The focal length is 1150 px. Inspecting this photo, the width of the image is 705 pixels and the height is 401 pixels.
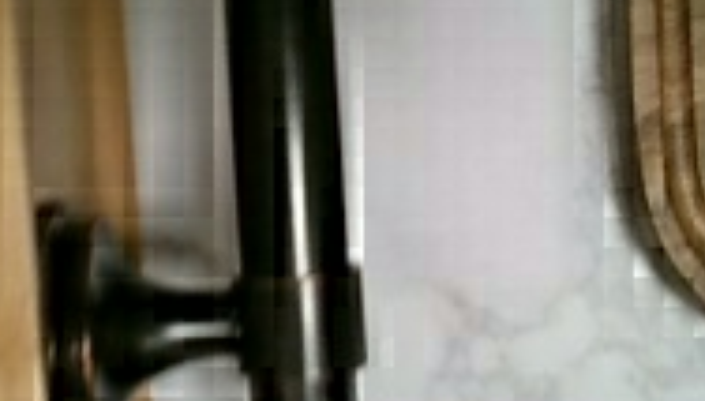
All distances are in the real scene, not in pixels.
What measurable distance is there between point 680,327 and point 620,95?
0.065 meters

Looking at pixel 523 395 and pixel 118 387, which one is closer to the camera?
pixel 118 387

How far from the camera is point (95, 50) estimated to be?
275 mm

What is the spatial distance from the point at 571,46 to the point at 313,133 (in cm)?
11.5

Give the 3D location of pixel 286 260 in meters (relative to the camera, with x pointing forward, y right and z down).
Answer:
(0.215, -0.012, 0.011)

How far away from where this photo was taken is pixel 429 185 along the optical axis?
307mm

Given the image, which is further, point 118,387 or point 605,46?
point 605,46

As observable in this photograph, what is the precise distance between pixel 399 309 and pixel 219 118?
0.070 meters

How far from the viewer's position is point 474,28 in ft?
0.999

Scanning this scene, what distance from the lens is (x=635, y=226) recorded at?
0.310 meters

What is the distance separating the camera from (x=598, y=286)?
1.021 feet

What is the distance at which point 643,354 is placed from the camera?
0.313 metres

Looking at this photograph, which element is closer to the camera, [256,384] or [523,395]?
[256,384]

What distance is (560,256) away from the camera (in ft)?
1.017

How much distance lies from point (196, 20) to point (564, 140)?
0.333ft

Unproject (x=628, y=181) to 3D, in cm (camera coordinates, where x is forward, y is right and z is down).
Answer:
(30.7, 7.2, -0.5)

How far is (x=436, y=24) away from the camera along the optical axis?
0.997 ft

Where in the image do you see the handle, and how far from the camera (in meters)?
(290, 114), 0.214 meters
